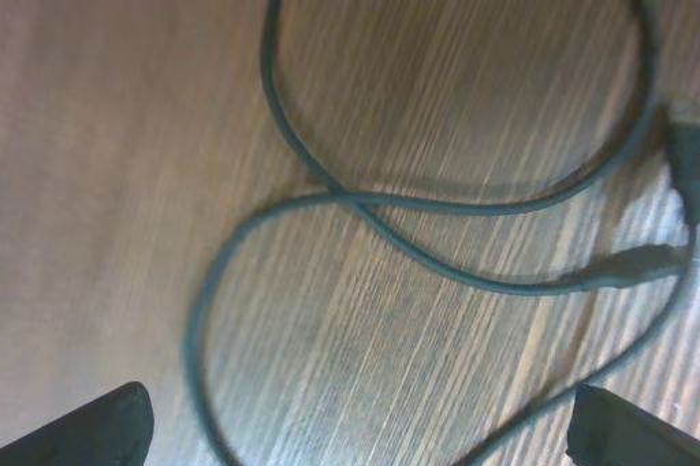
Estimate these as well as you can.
How do I reposition the tool tip sideways and up or down so it's aimed at the small connector at (692, 152)?
Answer:
right by 11.5 centimeters; up by 3.6 centimeters
Would moving the gripper 5 centimeters in its pointing direction leave it still before the small connector at (692, 152)?
Answer:
yes
